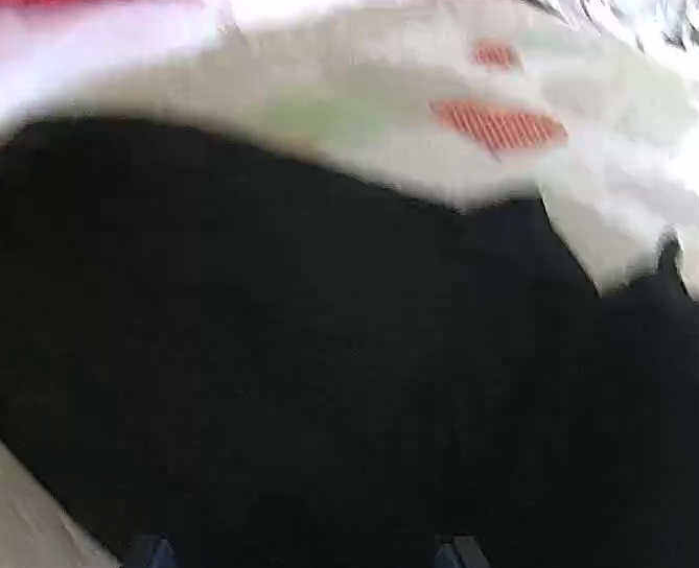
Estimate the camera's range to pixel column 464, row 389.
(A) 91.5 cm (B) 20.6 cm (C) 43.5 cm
B

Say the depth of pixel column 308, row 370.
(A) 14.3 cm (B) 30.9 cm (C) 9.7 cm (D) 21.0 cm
D

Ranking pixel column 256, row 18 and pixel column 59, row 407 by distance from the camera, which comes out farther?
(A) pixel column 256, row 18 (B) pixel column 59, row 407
A

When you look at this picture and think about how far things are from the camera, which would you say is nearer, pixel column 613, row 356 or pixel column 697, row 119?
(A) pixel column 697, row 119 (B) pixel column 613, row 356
B

